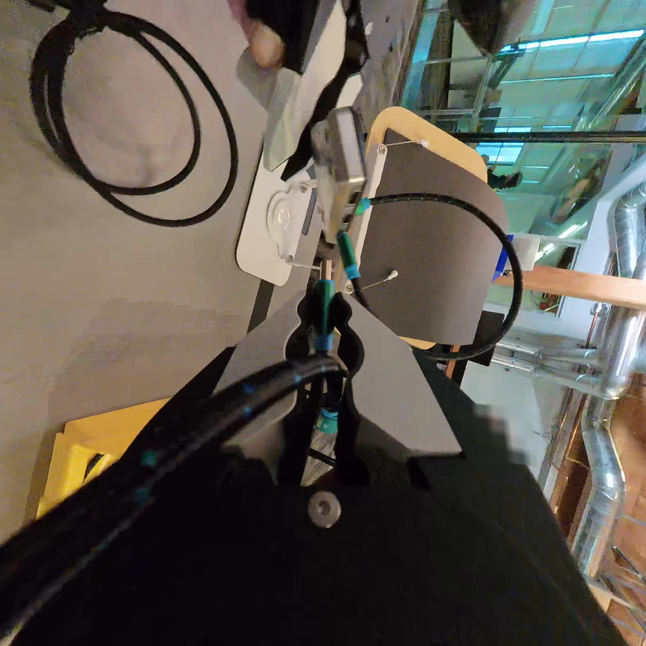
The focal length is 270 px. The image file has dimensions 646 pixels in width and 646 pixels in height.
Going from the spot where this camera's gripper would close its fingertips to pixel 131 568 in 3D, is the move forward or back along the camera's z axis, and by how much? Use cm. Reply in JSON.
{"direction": "back", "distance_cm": 11.0}

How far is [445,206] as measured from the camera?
442 millimetres

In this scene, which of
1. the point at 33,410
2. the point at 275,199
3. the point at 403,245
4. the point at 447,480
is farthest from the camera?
the point at 275,199

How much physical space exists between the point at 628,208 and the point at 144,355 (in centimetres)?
419.4

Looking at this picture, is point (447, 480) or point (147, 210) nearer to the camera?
point (447, 480)

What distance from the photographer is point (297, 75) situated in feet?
0.507

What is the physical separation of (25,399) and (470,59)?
5577mm

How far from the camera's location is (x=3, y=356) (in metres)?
0.213

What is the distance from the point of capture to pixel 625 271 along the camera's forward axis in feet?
8.879

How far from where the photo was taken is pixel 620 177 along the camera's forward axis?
285.7cm

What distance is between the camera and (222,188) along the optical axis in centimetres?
36.2

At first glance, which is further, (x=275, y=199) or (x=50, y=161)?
(x=275, y=199)

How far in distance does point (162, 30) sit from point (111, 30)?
45 millimetres

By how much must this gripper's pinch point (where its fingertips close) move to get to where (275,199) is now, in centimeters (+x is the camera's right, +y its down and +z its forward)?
(-8.0, -19.3, 30.3)

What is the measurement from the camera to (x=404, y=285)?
442 millimetres

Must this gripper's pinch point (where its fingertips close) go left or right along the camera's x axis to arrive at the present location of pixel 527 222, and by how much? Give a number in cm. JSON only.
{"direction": "right", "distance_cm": 369.9}

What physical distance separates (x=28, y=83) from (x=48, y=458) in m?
0.309

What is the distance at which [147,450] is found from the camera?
0.062 meters

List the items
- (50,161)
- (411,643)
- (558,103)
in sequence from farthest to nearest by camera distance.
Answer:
1. (558,103)
2. (50,161)
3. (411,643)

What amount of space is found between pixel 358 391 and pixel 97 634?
0.062 m

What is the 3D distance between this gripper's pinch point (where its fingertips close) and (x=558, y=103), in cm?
683.7

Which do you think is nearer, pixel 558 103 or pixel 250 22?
pixel 250 22

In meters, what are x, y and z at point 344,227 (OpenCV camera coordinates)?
(0.014, -0.063, 0.179)

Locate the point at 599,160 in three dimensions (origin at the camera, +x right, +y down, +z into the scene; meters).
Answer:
(3.726, -2.190, 3.649)

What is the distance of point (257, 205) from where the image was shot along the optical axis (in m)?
0.423

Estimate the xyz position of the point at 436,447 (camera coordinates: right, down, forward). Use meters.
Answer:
(0.027, 0.030, 0.064)

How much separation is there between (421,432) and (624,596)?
14.942 ft
